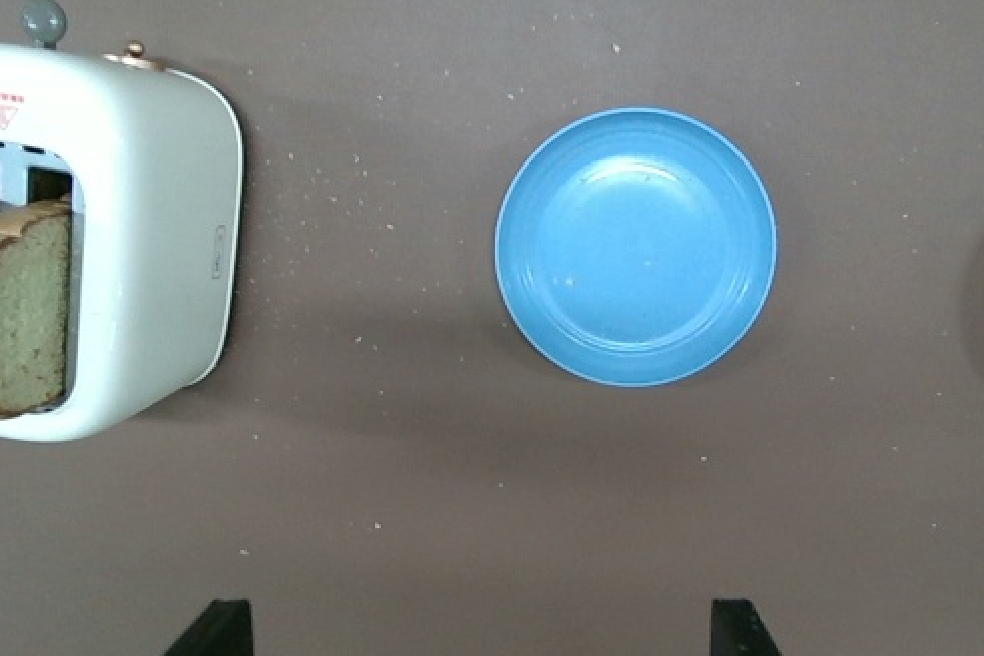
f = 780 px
Which side of the toaster would you tap to send it toward the middle of the picture, left or right? Answer in JSON. -> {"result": "left"}
Does dragging the toaster rightward take it away from the middle of the image? Answer in JSON. -> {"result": "no"}
